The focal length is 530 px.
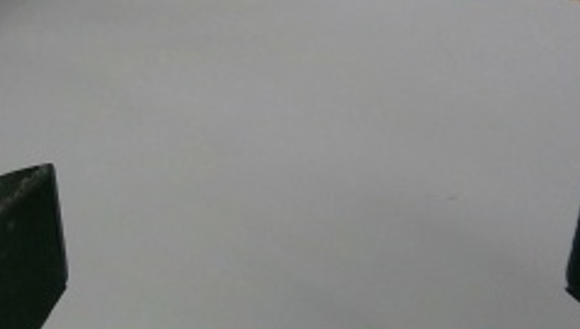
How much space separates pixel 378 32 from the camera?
36.5 centimetres

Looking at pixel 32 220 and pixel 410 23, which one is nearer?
pixel 32 220

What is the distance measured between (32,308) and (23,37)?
0.356 metres

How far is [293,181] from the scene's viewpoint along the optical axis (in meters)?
0.273

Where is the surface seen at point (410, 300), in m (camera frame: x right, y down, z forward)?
(0.050, 0.057, 0.226)

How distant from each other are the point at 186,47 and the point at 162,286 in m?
0.187

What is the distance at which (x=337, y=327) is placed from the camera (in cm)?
21.8

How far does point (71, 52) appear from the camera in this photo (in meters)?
0.363

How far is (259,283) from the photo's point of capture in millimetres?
233

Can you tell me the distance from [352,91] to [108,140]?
147mm

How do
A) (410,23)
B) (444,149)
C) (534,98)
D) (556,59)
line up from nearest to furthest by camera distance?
(444,149) → (534,98) → (556,59) → (410,23)

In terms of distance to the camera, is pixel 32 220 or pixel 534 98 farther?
pixel 534 98

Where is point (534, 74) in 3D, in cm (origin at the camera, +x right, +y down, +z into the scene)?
(14.8, -5.5, 32.6)

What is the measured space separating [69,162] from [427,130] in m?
0.199

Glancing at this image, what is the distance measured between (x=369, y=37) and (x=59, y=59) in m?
0.214

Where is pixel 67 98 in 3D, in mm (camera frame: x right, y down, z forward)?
(-141, -42, 328)

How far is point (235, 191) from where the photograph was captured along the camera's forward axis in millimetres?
270

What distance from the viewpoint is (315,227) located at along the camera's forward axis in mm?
253

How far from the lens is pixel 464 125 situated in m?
0.298

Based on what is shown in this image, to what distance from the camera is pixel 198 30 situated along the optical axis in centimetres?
37.6

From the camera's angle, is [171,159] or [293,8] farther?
[293,8]

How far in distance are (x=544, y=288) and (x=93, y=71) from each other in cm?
29.0

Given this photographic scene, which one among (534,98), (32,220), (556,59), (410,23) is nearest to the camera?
(32,220)
